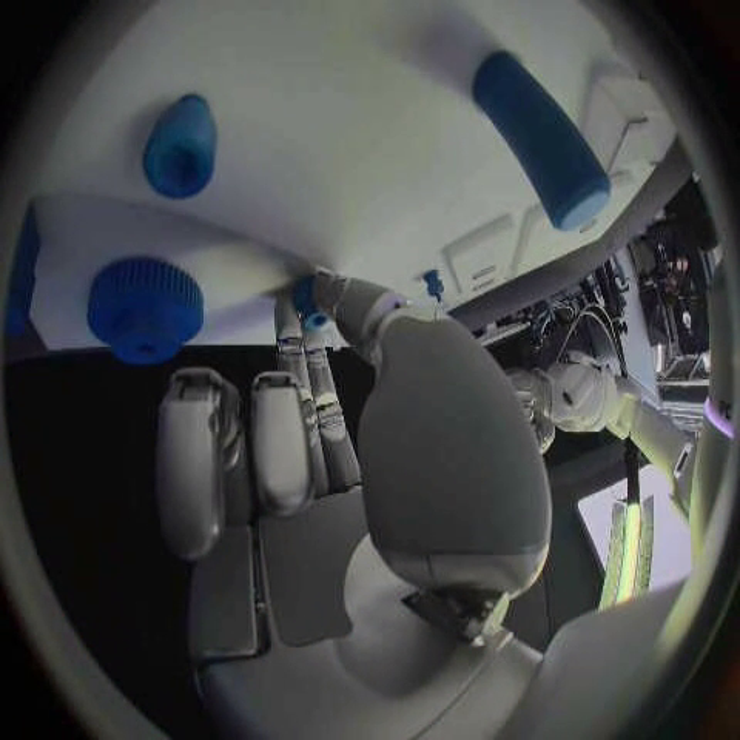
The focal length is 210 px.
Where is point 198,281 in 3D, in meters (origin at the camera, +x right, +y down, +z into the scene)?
(-0.079, -0.034, 0.077)

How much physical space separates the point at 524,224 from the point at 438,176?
10.4 centimetres

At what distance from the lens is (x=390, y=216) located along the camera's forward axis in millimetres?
84

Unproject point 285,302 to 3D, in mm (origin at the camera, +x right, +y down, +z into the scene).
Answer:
(-50, -34, 125)

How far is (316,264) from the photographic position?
103 mm

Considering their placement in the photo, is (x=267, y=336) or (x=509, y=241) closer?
(x=509, y=241)

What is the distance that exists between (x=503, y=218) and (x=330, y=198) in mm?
113

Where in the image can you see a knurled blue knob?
(144, 301)

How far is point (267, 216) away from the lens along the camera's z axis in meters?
0.061

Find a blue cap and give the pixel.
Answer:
(181, 144)

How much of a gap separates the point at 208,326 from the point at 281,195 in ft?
0.326

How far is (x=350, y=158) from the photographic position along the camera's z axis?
50 mm

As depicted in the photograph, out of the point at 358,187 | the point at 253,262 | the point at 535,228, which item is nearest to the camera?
the point at 358,187

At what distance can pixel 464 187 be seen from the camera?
7.2 cm

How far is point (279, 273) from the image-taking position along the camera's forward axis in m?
0.100

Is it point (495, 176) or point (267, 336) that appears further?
point (267, 336)

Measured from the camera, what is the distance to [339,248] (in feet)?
0.314

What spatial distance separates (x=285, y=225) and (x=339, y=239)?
0.090 feet

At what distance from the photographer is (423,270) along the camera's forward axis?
0.495ft
